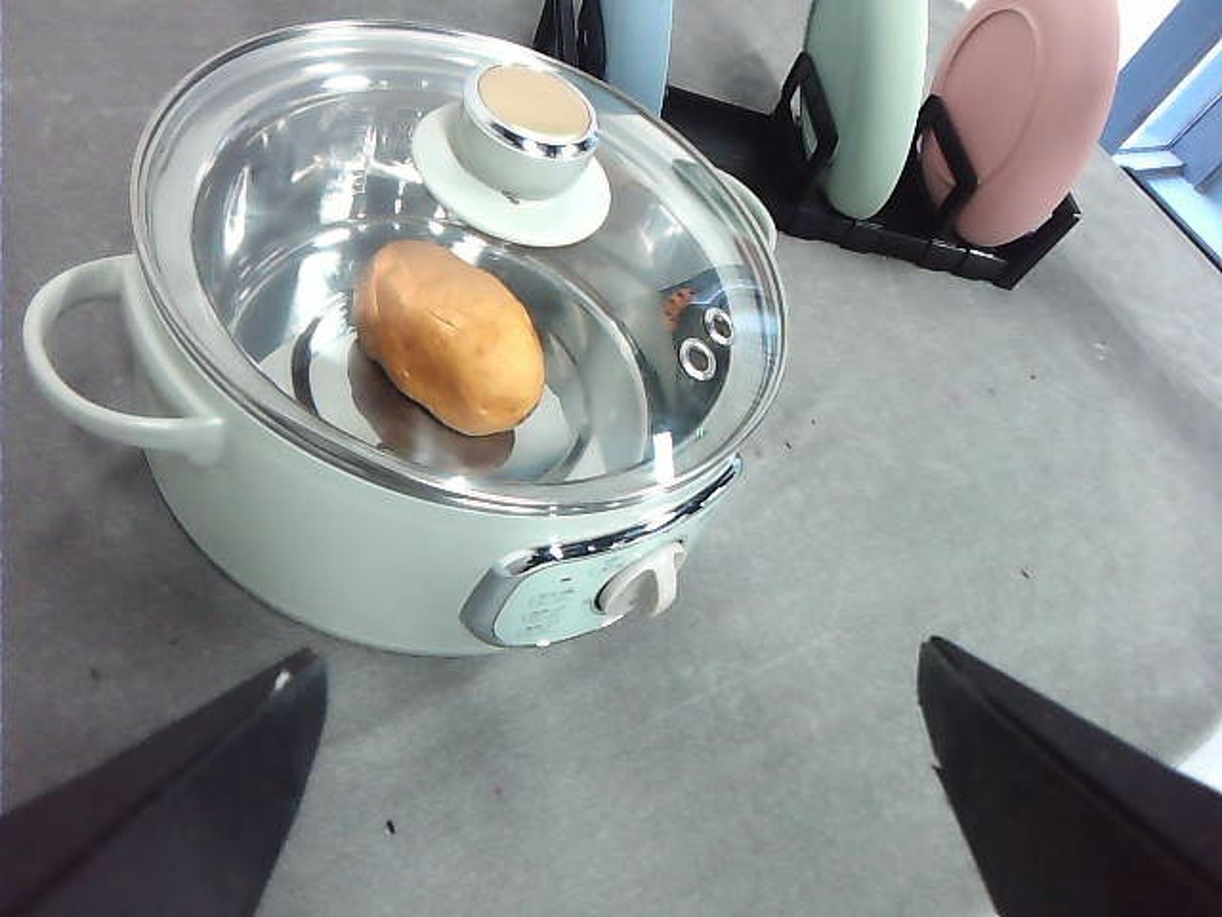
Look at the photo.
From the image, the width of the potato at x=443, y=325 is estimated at 4 in.
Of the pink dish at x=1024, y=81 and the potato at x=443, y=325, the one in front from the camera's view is the potato.
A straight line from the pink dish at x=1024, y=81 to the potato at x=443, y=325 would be 18 in long.
